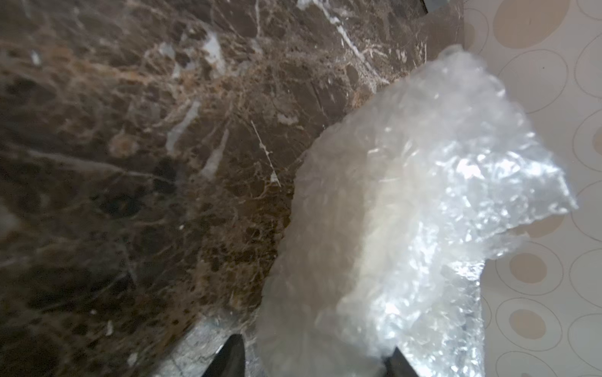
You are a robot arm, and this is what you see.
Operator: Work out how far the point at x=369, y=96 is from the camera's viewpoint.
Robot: I'd estimate 8 inches.
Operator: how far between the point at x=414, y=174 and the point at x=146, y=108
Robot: I'd say 4 inches.
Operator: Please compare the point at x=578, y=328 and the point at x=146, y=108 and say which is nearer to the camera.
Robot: Pretty sure it's the point at x=146, y=108.
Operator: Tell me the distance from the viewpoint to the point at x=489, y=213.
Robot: Roughly 3 inches from the viewpoint.
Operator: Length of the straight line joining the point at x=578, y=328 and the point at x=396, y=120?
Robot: Around 26 inches.
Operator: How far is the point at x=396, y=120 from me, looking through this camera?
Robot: Looks like 3 inches.
